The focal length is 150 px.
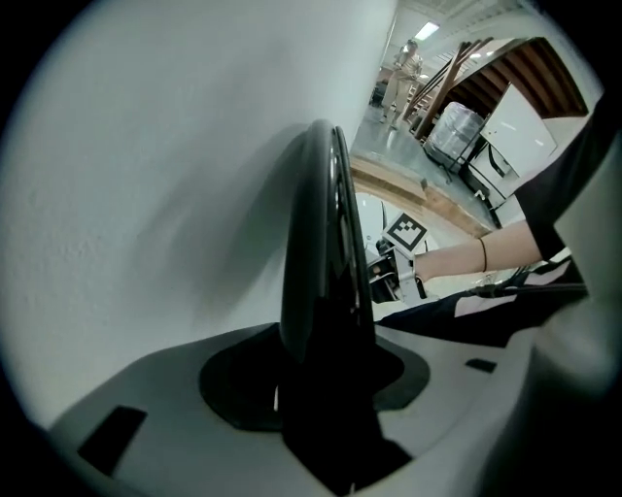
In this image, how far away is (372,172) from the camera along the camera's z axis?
1.41 meters

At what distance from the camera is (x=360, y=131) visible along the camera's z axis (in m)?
1.83

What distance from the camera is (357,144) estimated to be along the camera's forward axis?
5.104 feet

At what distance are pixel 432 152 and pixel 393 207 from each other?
225.7 cm

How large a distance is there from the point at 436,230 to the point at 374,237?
1522 millimetres

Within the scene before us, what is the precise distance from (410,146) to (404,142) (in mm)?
130

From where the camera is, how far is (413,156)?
1.71 meters

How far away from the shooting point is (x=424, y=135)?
6.787 ft

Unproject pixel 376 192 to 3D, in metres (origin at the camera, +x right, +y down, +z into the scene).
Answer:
(0.670, -0.607, 1.422)

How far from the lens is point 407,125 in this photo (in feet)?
8.54

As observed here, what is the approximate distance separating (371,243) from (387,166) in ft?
4.90

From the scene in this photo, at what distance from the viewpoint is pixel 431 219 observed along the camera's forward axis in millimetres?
1544

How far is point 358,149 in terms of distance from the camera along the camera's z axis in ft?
4.87

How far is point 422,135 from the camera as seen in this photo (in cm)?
208.8

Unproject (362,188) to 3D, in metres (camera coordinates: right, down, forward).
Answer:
(0.517, -0.636, 1.413)

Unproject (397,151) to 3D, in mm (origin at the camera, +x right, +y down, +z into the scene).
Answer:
(1209, -1404, 1690)
